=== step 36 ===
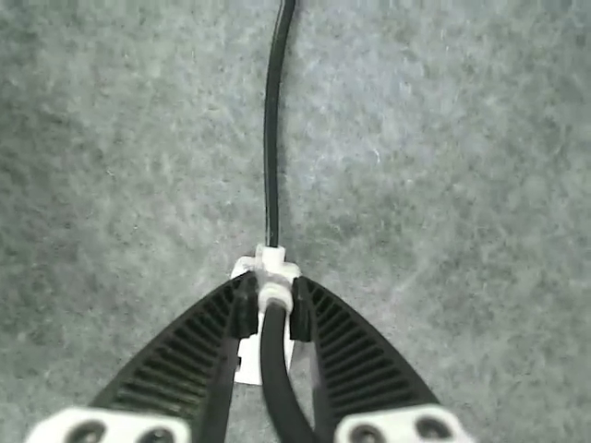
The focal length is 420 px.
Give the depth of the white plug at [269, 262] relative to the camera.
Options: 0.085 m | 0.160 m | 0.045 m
0.160 m

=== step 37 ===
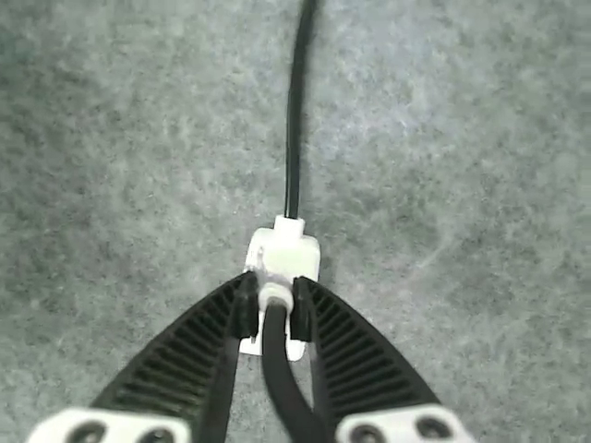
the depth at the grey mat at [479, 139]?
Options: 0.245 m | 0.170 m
0.170 m

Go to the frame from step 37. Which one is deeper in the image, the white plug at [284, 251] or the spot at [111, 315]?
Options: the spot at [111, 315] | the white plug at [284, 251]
the spot at [111, 315]

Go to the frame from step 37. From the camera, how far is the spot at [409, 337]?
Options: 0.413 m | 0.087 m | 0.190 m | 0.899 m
0.190 m

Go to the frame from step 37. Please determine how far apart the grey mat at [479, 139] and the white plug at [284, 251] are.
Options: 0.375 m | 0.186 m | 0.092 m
0.092 m

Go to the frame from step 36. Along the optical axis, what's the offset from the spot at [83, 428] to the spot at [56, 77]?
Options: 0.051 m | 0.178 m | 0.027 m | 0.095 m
0.095 m

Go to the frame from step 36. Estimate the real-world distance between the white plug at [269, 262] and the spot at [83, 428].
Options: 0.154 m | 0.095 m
0.095 m

